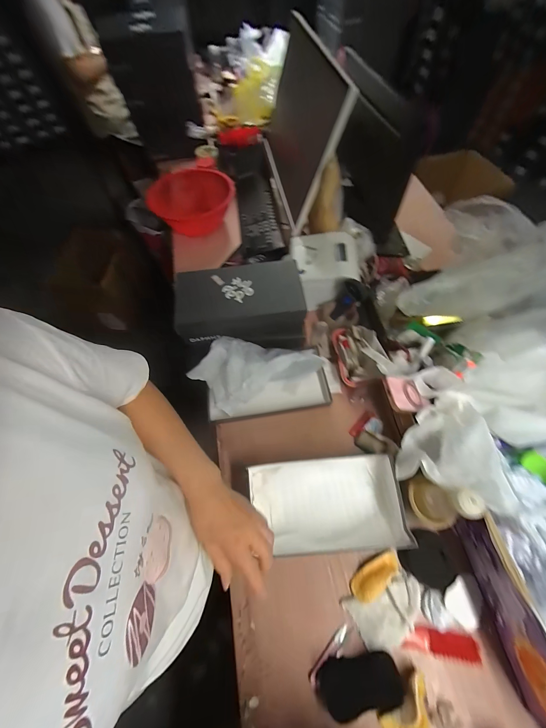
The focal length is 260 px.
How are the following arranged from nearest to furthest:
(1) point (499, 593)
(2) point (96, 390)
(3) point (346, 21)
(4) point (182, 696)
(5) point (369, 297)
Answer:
(2) point (96, 390) → (1) point (499, 593) → (5) point (369, 297) → (4) point (182, 696) → (3) point (346, 21)

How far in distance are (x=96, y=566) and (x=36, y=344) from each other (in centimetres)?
18.4

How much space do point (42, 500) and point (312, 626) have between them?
0.535 meters

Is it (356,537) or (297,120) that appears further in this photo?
(297,120)

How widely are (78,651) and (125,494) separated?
0.323 ft

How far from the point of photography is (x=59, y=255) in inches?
58.74

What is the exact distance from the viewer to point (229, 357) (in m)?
0.615

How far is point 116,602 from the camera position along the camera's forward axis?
0.697 ft

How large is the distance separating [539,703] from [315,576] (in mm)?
337

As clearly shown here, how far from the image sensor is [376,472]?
548 millimetres

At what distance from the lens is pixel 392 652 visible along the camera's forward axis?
44.4 centimetres

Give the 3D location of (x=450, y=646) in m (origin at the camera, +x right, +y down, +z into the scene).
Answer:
(0.303, 0.483, 0.450)

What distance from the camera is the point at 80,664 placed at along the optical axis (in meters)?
0.181

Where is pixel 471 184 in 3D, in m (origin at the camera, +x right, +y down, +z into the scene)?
(1.005, -0.909, 1.332)

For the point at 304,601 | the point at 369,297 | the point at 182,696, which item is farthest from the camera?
the point at 182,696

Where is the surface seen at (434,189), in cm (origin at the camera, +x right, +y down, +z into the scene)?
(83.5, -90.3, 136.4)

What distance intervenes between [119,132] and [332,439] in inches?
68.25

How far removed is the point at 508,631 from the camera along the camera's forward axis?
0.418m

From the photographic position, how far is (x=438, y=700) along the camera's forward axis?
1.404 feet

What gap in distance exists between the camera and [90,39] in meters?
1.086

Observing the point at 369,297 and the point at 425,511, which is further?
the point at 369,297

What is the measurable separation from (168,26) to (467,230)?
1.444 meters

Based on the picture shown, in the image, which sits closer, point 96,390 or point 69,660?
point 69,660
